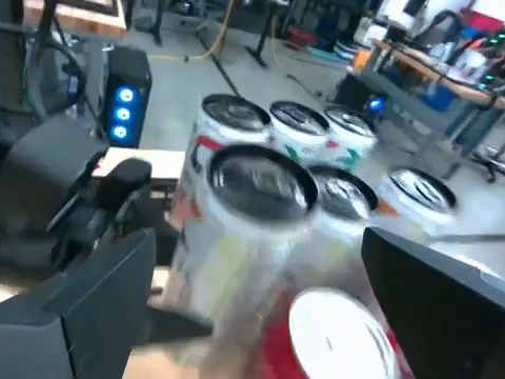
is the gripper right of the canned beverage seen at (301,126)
No.
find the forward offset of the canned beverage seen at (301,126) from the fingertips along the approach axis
18.0 cm.
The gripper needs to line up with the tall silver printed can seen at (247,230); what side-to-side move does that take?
0.5 cm left.
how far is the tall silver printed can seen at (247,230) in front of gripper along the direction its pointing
3.7 cm.
